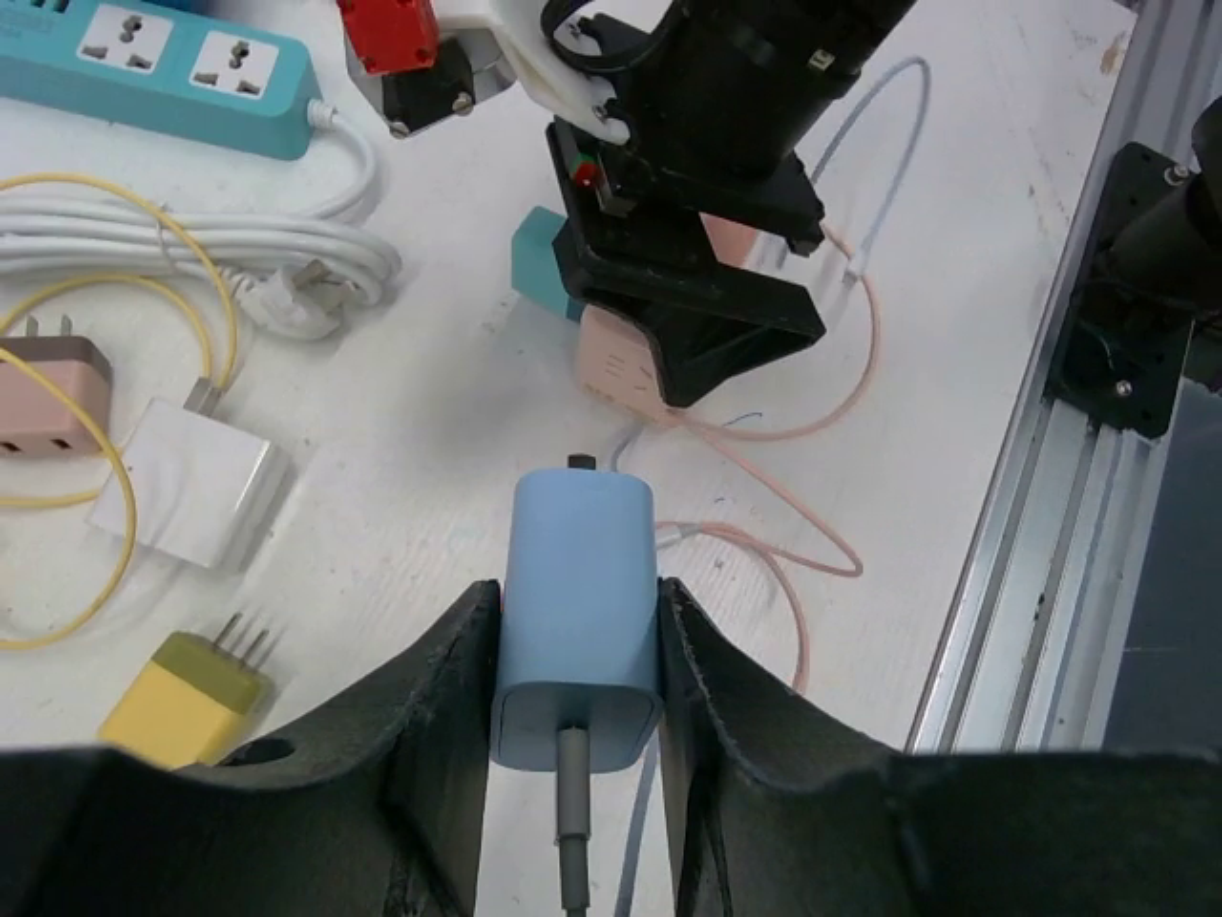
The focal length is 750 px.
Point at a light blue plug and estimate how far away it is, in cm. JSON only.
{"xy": [579, 625], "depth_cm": 12.1}
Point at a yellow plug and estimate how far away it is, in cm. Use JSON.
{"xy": [188, 705], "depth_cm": 27.2}
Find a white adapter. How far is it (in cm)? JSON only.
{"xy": [205, 476], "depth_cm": 29.5}
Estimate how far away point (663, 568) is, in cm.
34.8
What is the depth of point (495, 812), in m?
0.304
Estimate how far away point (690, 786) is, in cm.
9.5
